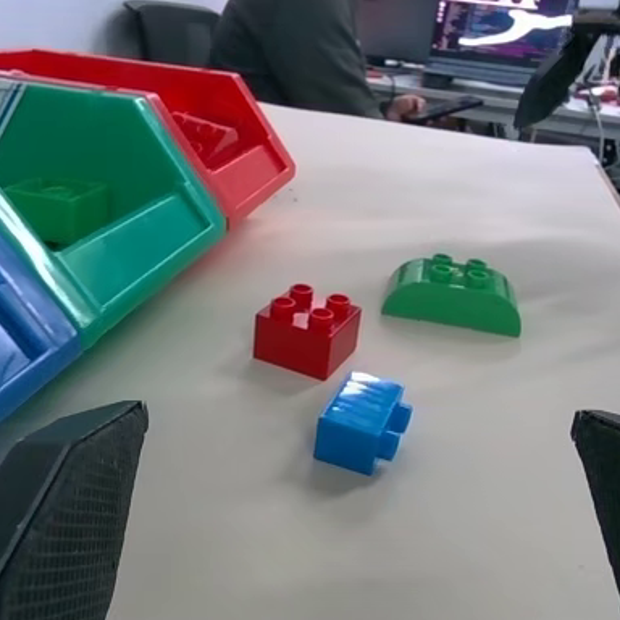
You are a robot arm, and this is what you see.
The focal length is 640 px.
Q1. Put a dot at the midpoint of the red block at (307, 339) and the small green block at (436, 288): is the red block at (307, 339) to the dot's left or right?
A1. left

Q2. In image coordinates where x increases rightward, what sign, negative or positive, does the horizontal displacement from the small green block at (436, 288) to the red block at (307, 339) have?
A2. negative

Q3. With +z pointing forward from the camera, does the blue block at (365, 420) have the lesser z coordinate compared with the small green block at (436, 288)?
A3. yes

